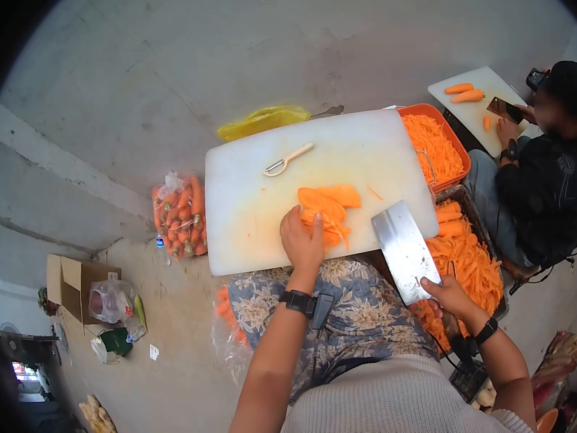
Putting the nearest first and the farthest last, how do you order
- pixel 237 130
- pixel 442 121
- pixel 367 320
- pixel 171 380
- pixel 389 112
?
1. pixel 367 320
2. pixel 389 112
3. pixel 442 121
4. pixel 237 130
5. pixel 171 380

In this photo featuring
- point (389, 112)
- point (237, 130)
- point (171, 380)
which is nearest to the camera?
point (389, 112)

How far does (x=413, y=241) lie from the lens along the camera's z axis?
388mm

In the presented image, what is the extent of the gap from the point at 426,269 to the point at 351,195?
223 millimetres

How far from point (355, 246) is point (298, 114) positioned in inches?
20.31

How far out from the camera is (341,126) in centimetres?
53.2

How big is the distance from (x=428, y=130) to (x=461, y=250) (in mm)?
423

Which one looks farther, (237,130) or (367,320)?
(237,130)

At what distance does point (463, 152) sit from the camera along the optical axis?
0.534 metres

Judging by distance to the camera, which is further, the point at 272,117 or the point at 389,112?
the point at 272,117

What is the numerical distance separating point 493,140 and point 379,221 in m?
0.569

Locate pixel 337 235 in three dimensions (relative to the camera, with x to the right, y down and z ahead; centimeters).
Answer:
(10.3, 4.0, 45.7)

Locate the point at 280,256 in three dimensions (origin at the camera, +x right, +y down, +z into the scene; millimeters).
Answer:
(-19, 90, 491)

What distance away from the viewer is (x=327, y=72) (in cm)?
65.3

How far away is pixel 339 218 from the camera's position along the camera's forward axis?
1.493ft

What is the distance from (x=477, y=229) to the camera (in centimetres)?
55.0

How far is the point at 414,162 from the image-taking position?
46.3cm

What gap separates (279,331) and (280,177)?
0.347 metres

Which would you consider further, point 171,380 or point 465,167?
point 171,380

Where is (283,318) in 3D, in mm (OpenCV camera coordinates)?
(-11, 175, 354)

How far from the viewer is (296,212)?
1.464 ft

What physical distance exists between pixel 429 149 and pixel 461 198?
0.214 metres

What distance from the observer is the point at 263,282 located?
47.9cm
